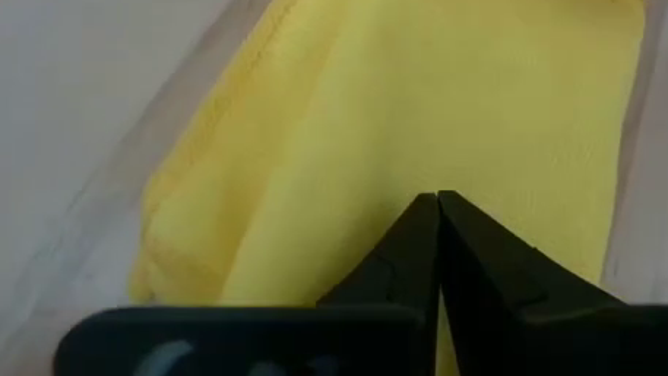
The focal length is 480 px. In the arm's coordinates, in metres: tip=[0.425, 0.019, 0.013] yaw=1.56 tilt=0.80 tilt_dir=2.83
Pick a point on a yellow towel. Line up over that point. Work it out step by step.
Yellow towel: pixel (448, 126)
Going straight down, the gripper lands at: (410, 227)
Offset right in the picture ≈ 0.008 m
Offset up in the picture ≈ 0.025 m
Picture right, in the arm's axes = (cos(yaw), sin(yaw)) = (cos(1.56), sin(1.56)) = (0.011, 1.000)
Picture up, in the arm's axes = (-sin(yaw), cos(yaw)) = (-1.000, 0.011)
Move = offset right × picture right + offset up × picture up = 0.008 × (0.011, 1.000) + 0.025 × (-1.000, 0.011) = (-0.025, 0.008) m
Target = tip + move = (0.425, 0.019) + (-0.025, 0.008) = (0.400, 0.027) m
Distance to move = √((-0.025)² + 0.008²) = 0.026 m
Lined up already (within 0.02 m)? 0.026 ≥ 0.02, so no
